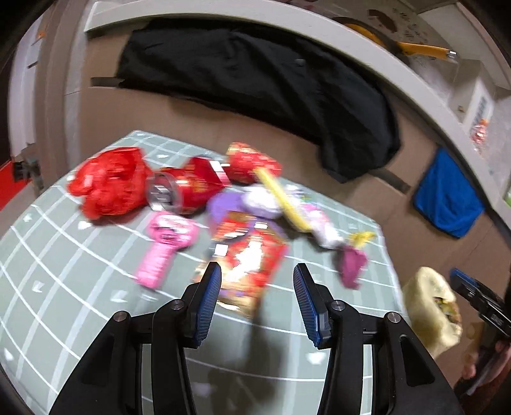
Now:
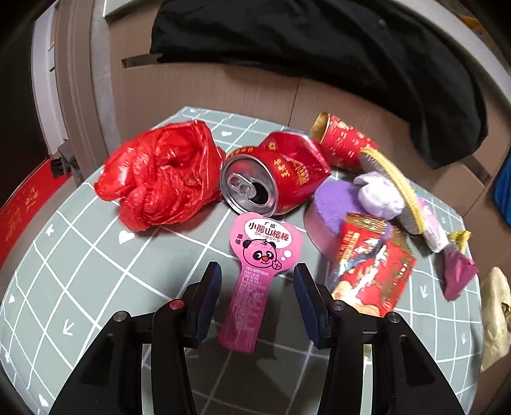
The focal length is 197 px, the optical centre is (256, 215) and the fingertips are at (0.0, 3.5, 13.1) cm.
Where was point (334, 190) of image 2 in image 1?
[227, 198]
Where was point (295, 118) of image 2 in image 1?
[220, 144]
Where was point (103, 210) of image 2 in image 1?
[68, 206]
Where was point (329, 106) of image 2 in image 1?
[249, 134]
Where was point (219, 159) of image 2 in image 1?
[148, 175]
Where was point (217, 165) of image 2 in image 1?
[146, 179]
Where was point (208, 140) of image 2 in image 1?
[142, 162]
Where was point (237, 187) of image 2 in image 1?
[156, 194]
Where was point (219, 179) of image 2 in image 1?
[146, 188]
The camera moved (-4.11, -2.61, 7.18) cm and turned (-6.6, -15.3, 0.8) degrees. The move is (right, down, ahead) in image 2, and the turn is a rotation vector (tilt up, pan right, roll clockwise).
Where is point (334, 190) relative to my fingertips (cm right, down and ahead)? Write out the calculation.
Same point in image 1: (227, 198)
Lens distortion: too large to triangulate
Depth by eye ≈ 16.4 cm
Right of the camera ≈ 7.0 cm
Down from the camera ≈ -2.2 cm
Offset = (right, down, depth) - fingertips = (7.0, -2.2, 16.4) - (0.0, 3.5, 13.1) = (7.0, -5.7, 3.3) cm
Between the fingers? no
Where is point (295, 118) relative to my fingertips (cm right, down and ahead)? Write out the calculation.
Same point in image 1: (220, 144)
Lens distortion: too large to triangulate
Depth by eye ≈ 29.2 cm
Right of the camera ≈ 6.5 cm
Down from the camera ≈ -16.2 cm
Offset = (right, down, depth) - fingertips = (6.5, -16.2, 29.2) - (0.0, 3.5, 13.1) = (6.5, -19.7, 16.1) cm
Between the fingers? no
